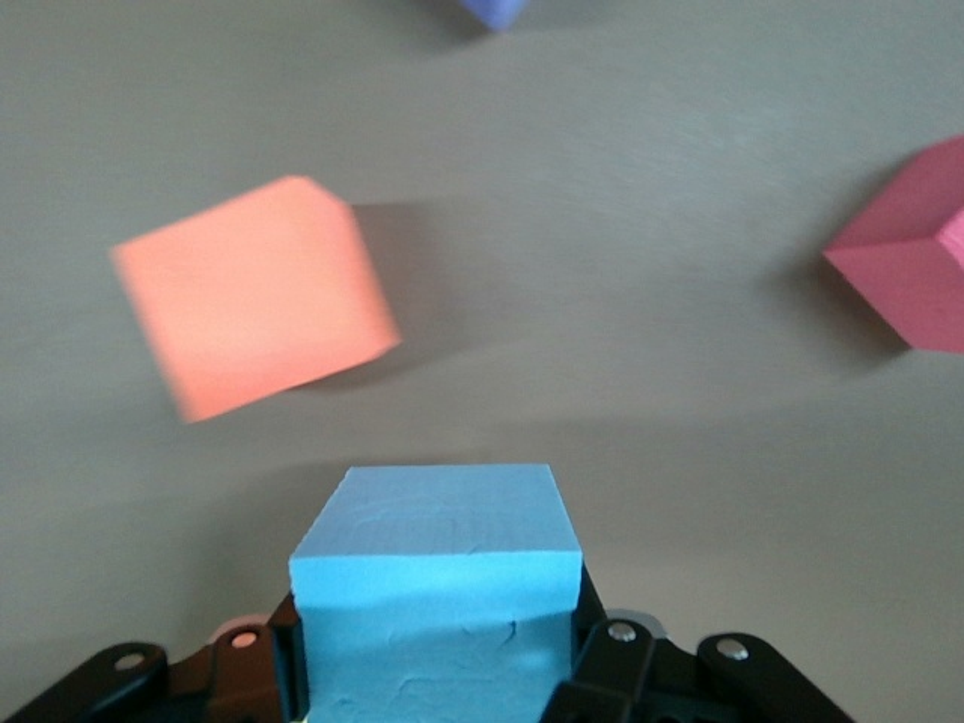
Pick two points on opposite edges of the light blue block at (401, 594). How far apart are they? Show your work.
Real size ≈ 6.0 cm
Endpoints: (294, 594), (577, 594)
Size in pixels = 577 - 294 = 283 px
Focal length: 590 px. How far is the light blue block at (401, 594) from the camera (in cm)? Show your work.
Distance from the camera = focal length × real size / size in pixels = 590 × 6.0 / 283 = 12.5 cm
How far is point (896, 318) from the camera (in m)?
0.237
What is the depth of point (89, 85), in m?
0.228
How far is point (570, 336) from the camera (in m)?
0.244
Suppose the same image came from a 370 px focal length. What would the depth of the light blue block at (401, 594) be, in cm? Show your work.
Distance from the camera = focal length × real size / size in pixels = 370 × 6.0 / 283 = 7.8 cm
